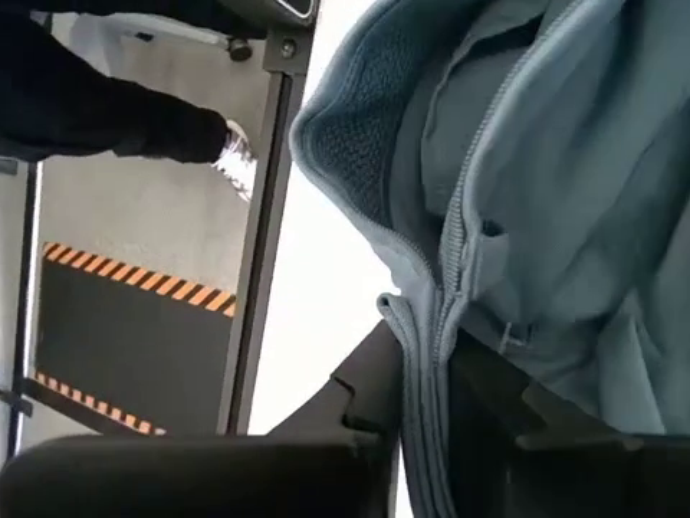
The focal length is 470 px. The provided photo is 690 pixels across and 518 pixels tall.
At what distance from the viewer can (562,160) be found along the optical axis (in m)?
0.121

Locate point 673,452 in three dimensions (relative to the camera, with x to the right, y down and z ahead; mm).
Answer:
(25, 15, 33)

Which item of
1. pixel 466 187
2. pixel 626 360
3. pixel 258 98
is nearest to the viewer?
pixel 466 187

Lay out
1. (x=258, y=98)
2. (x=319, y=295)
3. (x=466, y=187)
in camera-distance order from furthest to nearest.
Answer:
1. (x=258, y=98)
2. (x=319, y=295)
3. (x=466, y=187)

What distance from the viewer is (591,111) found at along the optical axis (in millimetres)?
120

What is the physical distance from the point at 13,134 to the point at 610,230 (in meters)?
0.877

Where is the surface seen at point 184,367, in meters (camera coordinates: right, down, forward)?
(-0.489, 0.334, 1.457)

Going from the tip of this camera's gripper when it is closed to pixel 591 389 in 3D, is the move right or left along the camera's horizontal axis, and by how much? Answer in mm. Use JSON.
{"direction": "right", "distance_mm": 56}

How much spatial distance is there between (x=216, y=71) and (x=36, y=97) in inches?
26.63

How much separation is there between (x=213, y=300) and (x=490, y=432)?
54.47 inches

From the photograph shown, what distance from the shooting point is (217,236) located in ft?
4.523

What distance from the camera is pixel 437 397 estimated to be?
3.27 inches

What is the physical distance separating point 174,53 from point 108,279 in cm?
76.8

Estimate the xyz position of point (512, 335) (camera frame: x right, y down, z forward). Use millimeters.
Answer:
(47, 21, 127)

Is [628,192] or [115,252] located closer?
[628,192]

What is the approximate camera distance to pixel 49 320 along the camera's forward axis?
1796 mm

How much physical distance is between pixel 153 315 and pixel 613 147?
1.567m

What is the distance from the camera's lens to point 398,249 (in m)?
0.094

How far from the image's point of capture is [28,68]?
729mm

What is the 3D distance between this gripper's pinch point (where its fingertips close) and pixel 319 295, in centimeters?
11.6

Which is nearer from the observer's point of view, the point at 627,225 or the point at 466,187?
the point at 466,187

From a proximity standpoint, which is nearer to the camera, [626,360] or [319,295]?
[626,360]

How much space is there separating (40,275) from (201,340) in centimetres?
84.0

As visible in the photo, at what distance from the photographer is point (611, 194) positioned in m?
0.125

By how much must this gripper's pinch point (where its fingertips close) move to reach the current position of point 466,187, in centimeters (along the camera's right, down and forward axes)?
(0.6, -3.2, -2.3)

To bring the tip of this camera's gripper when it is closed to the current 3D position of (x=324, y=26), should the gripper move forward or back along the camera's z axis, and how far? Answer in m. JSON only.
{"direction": "forward", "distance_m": 0.106}

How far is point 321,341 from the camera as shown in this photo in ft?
0.723
